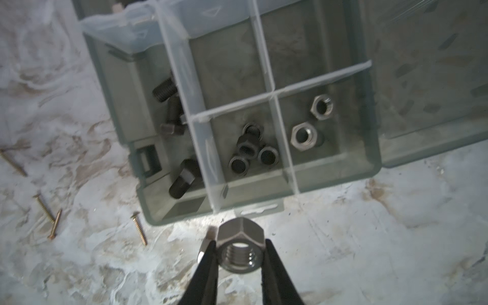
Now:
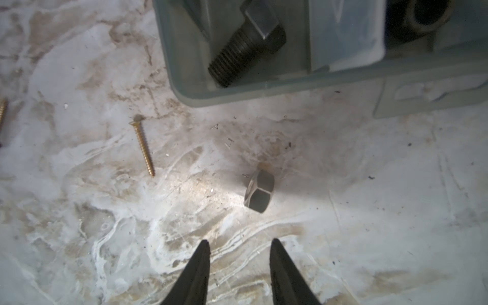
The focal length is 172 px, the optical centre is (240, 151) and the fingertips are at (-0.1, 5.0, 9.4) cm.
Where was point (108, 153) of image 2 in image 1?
[119, 234]
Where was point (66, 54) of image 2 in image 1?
[95, 183]
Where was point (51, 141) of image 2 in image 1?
[86, 230]
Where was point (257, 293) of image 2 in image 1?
out of view
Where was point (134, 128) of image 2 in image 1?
[133, 218]
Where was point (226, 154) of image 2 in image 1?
[188, 228]
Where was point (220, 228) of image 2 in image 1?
[190, 273]
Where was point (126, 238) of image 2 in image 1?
[132, 286]
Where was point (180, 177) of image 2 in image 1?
[162, 244]
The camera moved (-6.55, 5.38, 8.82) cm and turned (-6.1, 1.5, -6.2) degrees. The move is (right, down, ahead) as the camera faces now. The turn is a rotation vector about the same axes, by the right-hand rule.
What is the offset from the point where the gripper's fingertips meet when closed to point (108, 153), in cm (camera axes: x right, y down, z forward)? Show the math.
In image 1: (119, 234)
Lens distortion: small, but non-square pixels can throw off triangulation
Depth ≈ 12.6 cm
Right of the camera = (x − centre x) × depth ÷ focal length = (108 − 240) × 12.6 ÷ 172 = -9.7 cm
Down from the camera = (y − centre y) × depth ÷ focal length = (153 − 151) × 12.6 ÷ 172 = 0.1 cm
Offset = (right, down, depth) − fingertips = (-9.7, 0.1, 12.6) − (-0.1, 5.0, 9.4) = (-9.6, -4.9, 3.2) cm
Is that point where the fingertips would close? no
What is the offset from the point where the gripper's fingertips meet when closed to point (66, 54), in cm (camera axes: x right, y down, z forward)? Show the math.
In image 1: (95, 183)
Lens distortion: small, but non-square pixels can throw off triangulation
Depth ≈ 11.1 cm
Right of the camera ≈ -11.3 cm
Down from the camera ≈ -5.9 cm
Offset = (right, down, depth) − fingertips = (-11.3, -5.9, 11.1) − (-0.1, 5.0, 9.4) = (-11.2, -10.9, 1.7) cm
Is that point where the fingertips would close? no
